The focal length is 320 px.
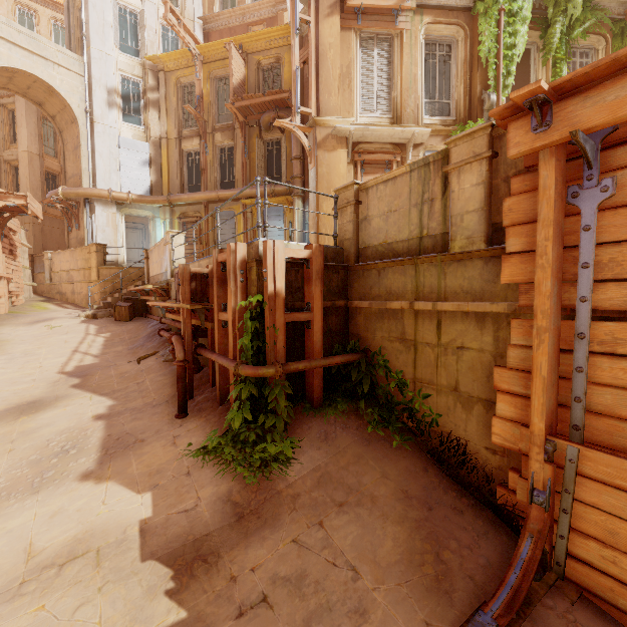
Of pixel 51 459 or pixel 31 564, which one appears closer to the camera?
pixel 31 564

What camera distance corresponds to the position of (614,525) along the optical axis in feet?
9.08

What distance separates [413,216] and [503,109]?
1930 mm

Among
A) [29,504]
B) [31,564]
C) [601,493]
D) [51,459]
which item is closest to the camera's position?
[601,493]

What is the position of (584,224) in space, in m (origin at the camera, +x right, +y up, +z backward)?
(2.56, 0.85, -3.05)

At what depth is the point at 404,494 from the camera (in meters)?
3.94

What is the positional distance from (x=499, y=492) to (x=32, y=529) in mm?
5354

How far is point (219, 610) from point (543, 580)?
300cm

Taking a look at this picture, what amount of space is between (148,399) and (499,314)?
631 centimetres

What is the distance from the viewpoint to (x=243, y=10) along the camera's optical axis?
19.6 m

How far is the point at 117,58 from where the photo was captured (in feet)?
59.1

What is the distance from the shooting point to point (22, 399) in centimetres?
657

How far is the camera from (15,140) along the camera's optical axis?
2284cm

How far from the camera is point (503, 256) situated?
3671 millimetres

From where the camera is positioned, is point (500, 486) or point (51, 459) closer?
point (500, 486)

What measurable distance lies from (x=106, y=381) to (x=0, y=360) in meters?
3.88

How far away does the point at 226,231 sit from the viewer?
744 inches

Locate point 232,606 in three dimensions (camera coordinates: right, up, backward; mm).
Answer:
(-712, -2568, -2808)

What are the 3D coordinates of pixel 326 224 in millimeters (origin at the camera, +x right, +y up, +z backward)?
(424, 2890, -10389)

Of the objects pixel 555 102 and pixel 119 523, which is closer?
pixel 555 102

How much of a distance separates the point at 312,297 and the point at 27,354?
29.7 feet

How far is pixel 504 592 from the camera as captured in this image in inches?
110

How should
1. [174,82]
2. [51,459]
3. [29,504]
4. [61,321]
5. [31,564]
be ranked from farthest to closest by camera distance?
1. [174,82]
2. [61,321]
3. [51,459]
4. [29,504]
5. [31,564]
